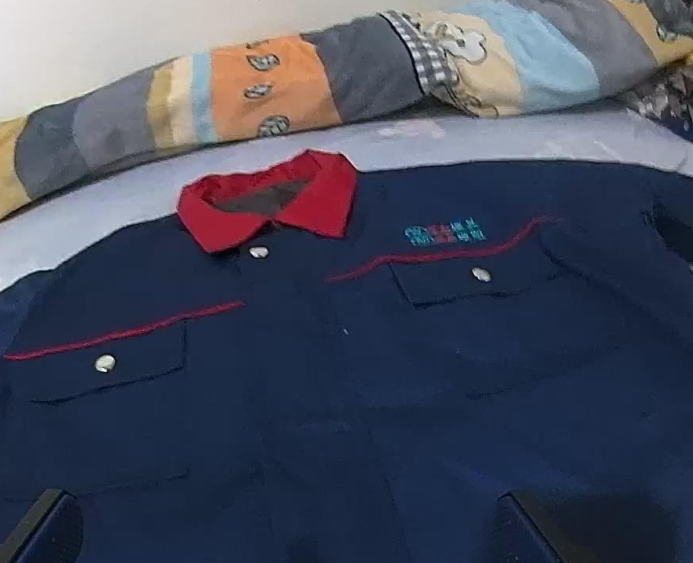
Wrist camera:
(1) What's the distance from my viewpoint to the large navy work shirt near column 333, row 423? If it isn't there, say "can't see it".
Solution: 26.1cm.
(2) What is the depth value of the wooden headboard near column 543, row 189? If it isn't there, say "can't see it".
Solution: can't see it
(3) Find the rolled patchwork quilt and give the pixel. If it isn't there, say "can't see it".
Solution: column 213, row 93
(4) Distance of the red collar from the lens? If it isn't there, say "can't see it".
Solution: 48.1cm.
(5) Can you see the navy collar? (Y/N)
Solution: N.
